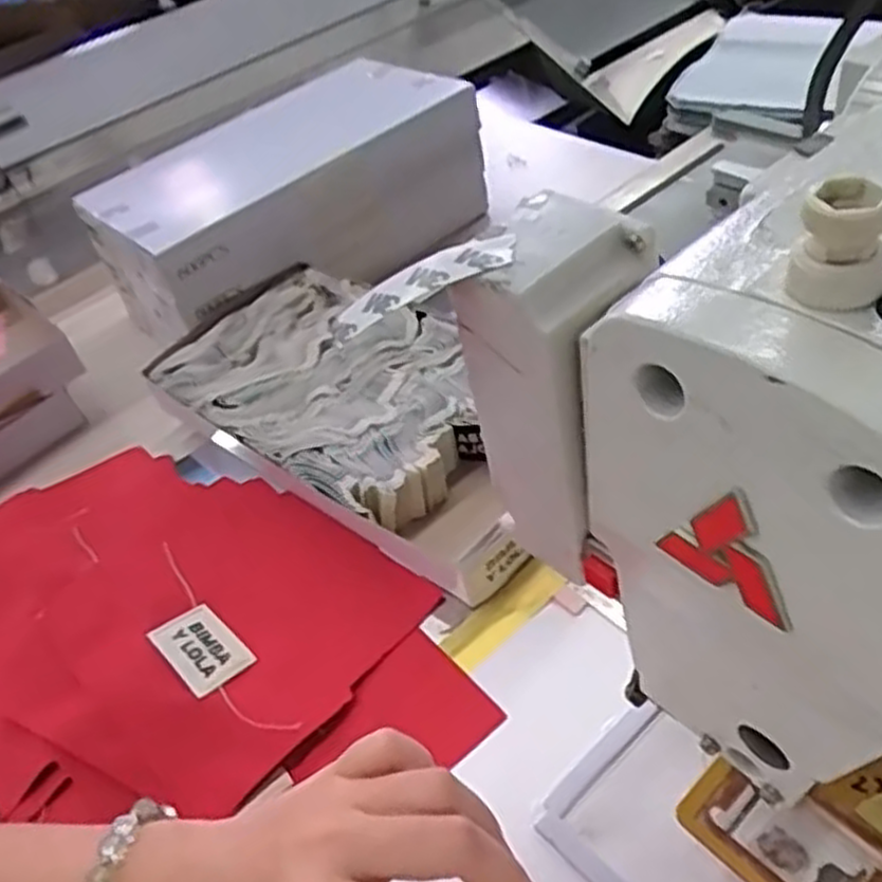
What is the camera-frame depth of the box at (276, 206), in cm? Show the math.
Edges: (118, 288), (479, 114)
Physical span across the view ≈ 35.1 cm
Apparent span = sqrt((479 - 118)^2 + (288 - 114)^2) = 401 px
Focal length ≈ 830 px
Depth = focal length * physical span / apparent span = 830 * 35.1 / 401 = 72.7 cm
